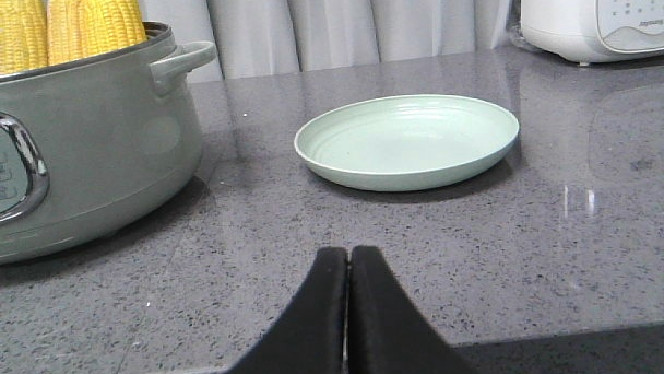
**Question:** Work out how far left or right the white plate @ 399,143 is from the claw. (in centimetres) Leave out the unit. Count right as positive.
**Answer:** 5.3

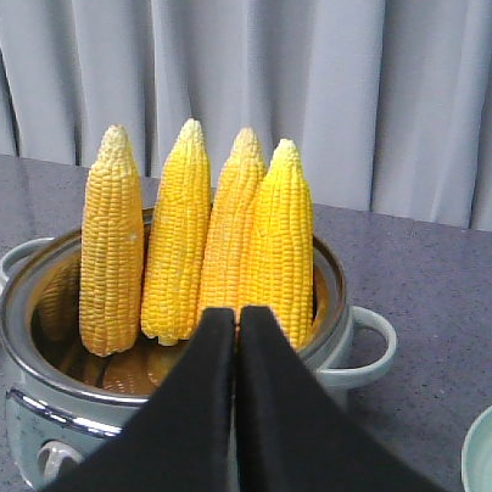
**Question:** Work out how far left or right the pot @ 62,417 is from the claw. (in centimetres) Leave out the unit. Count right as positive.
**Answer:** -9.4

